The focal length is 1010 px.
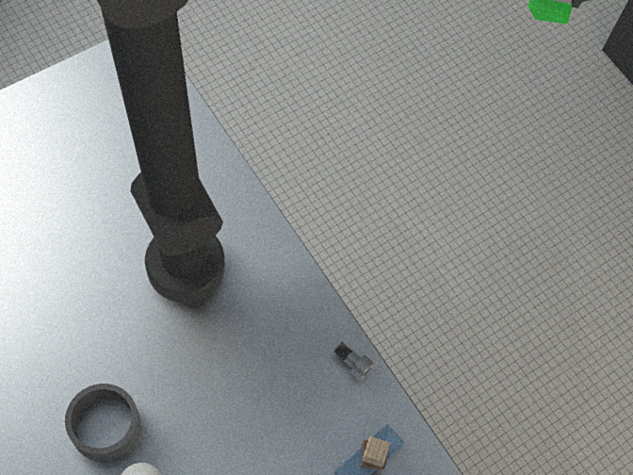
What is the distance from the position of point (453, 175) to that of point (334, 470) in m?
1.24

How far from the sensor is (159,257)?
1.40 meters

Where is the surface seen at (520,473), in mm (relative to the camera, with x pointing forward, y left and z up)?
(2133, -430, -498)

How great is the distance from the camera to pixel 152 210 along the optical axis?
1.22 meters

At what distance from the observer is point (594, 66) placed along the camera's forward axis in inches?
101.36

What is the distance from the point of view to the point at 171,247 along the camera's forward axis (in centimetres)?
123.5

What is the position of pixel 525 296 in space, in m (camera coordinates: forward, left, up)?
(2.301, -0.475, -0.134)

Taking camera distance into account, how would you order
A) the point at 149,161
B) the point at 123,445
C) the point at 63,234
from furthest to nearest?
the point at 63,234 → the point at 123,445 → the point at 149,161

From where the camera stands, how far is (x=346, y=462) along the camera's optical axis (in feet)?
4.30

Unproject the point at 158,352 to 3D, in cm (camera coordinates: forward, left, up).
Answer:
(137.6, 21.4, -15.5)

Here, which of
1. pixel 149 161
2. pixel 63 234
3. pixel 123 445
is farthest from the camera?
pixel 63 234

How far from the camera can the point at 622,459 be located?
84.95 inches

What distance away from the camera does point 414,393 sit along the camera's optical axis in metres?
2.19

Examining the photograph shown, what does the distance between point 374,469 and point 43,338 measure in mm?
478

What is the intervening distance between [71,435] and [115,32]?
0.60 meters

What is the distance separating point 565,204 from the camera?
94.71 inches

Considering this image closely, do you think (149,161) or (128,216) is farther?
(128,216)

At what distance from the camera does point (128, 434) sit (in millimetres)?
1280

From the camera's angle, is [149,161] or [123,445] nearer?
[149,161]

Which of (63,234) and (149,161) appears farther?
(63,234)

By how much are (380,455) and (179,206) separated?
39.7 centimetres

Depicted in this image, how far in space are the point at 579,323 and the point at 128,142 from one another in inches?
47.81

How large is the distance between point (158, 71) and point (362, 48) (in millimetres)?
1682
